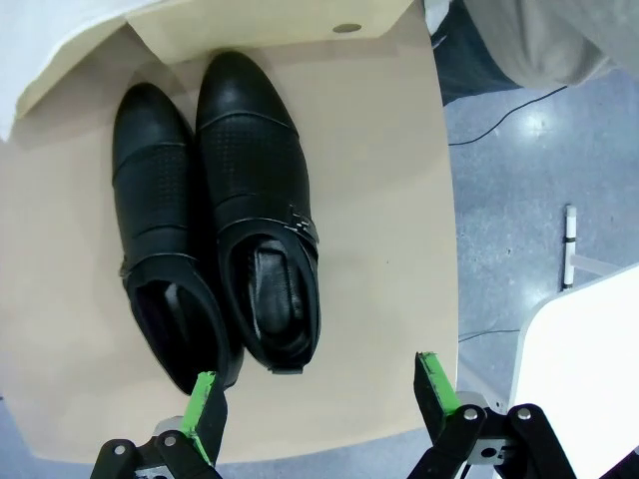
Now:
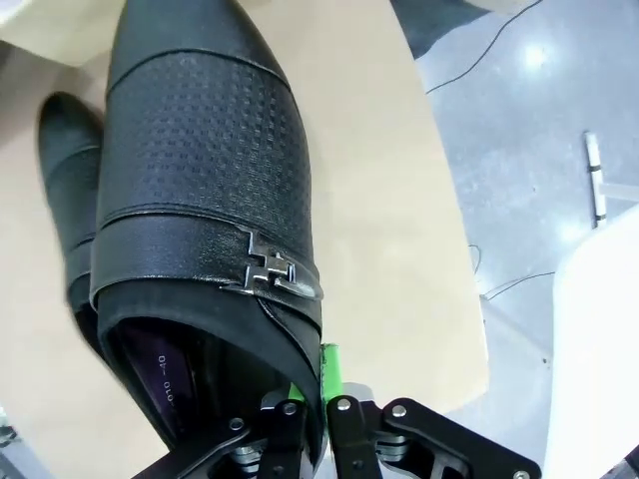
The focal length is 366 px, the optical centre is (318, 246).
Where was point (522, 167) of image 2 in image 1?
[502, 228]
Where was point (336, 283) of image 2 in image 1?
[350, 302]
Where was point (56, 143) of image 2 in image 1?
[138, 130]
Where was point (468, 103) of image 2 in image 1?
[464, 161]
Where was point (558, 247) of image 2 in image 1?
[522, 308]
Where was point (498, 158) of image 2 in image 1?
[481, 216]
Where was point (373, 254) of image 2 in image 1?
[384, 284]
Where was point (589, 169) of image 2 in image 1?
[564, 239]
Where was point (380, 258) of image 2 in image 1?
[389, 288]
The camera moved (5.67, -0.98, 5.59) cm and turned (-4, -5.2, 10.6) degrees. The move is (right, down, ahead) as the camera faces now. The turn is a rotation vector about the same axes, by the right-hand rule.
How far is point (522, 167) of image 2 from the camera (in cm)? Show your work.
Same point in image 1: (502, 228)
Lens distortion: too large to triangulate
Depth ≈ 120.6 cm
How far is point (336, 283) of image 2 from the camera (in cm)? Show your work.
Same point in image 1: (350, 302)
Lens distortion: small
Without the rotation = (350, 302) rotated by (4, 5.2, -10.6) degrees = (391, 267)
Shift in x = 391 - 336 = 55 px
Pixels from centre = 391 - 318 = 73 px
Depth = (focal length * move right - pixels from centre * move ahead) / shift = (366 * 5.67 - 73 * 5.59) / 55 = (2075.22 - 408.07) / 55 = 1667.15 / 55 = 30.3 cm
